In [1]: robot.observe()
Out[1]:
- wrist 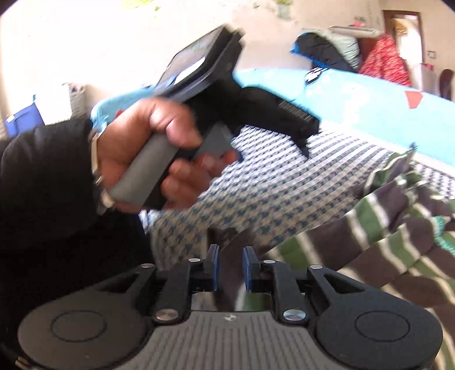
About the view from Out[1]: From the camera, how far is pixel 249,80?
80.8 cm
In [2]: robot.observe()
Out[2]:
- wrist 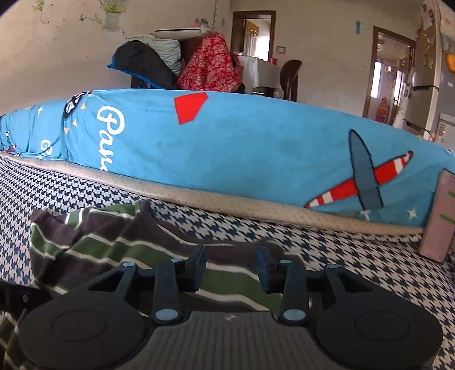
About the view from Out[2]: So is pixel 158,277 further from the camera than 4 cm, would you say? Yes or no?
Yes
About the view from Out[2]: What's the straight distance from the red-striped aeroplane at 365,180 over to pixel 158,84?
141.4 cm
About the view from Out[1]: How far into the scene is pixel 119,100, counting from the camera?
92.7 cm
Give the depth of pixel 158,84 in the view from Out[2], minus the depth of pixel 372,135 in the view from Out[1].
86.2 cm
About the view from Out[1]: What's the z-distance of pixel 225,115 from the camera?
19.2 cm
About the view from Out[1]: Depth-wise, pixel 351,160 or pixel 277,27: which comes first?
Pixel 351,160
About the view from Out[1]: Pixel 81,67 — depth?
112.1 cm
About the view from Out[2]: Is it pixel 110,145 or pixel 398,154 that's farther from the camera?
Pixel 110,145
